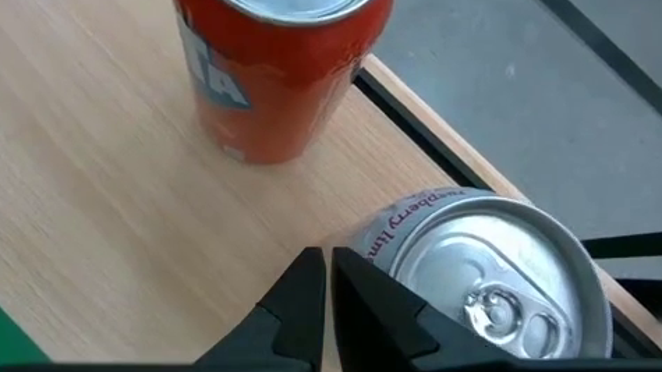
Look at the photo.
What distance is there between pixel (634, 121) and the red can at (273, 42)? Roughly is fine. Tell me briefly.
Estimated: 1522 millimeters.
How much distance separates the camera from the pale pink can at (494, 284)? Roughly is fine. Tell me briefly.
Roughly 114 millimeters from the viewpoint.
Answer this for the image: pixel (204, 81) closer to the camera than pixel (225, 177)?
yes
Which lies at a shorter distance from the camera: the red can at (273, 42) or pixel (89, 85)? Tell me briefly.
The red can at (273, 42) is the nearer one.
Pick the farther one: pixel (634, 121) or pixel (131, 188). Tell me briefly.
It would be pixel (634, 121).
